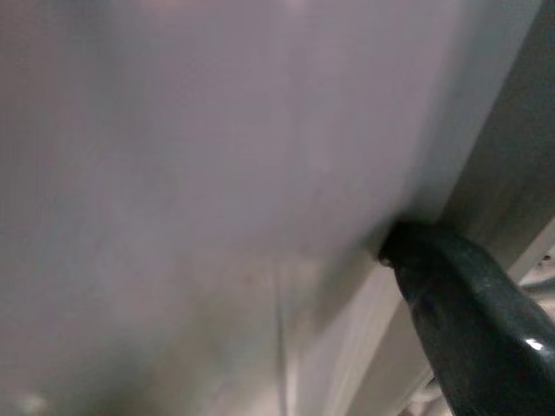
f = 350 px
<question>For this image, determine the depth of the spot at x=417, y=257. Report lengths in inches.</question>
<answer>approx. 3.1 inches</answer>
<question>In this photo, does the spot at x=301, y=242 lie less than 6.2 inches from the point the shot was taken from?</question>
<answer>yes</answer>
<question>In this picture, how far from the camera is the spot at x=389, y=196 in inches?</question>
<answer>approx. 3.0 inches</answer>
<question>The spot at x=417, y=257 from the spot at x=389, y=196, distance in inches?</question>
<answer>approx. 0.6 inches</answer>
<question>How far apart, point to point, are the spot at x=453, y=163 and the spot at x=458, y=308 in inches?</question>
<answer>approx. 1.4 inches</answer>
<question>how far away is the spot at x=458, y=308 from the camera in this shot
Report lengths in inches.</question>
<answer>approx. 2.6 inches</answer>
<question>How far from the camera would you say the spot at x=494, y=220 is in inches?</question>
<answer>approx. 3.4 inches</answer>
